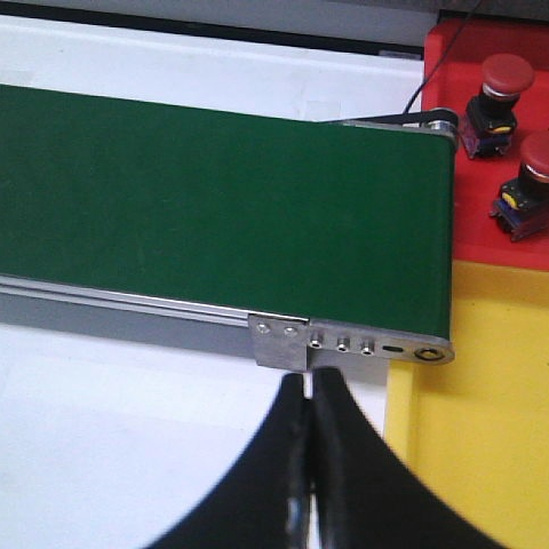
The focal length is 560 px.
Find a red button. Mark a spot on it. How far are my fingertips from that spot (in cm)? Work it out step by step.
Where the fingertips would meet: at (320, 415), depth ≈ 11.7 cm
Red button: at (507, 71), depth ≈ 40.0 cm
Ahead = object depth - fingertip depth = 40.0 - 11.7 = 28.3 cm
Right of the fingertips ≈ 13.8 cm
Down from the fingertips ≈ -16.6 cm
Distance = √(ahead² + right² + down²) = √(28.3² + 13.8² + (-16.6)²) = 35.6 cm
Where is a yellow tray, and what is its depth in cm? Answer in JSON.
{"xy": [542, 434], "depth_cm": 33.9}
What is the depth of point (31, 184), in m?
0.355
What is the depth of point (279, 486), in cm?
7.3
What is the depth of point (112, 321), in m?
0.382
